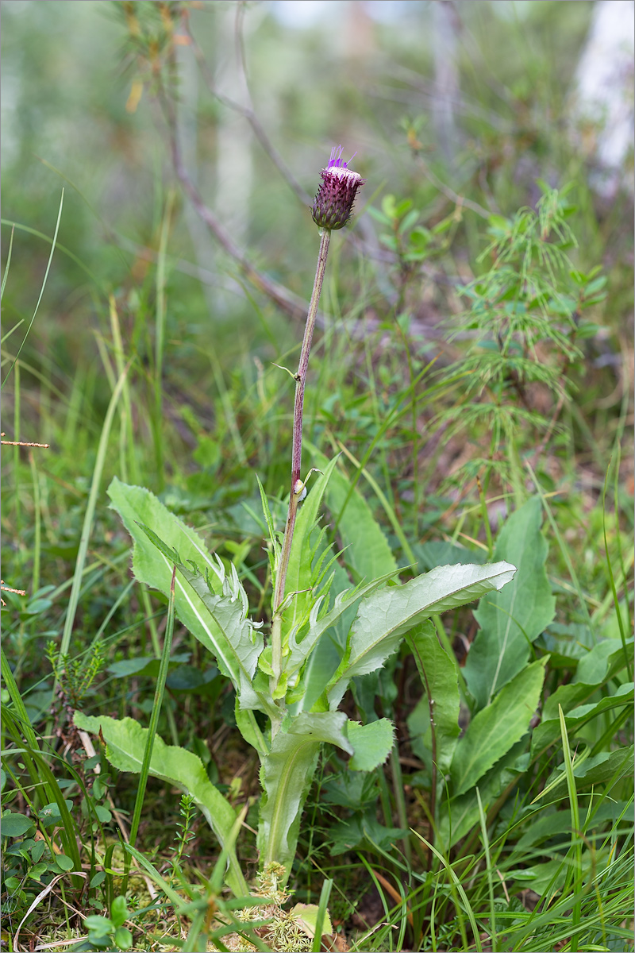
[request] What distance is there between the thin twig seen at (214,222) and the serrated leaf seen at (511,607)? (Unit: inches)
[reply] around 19.2in
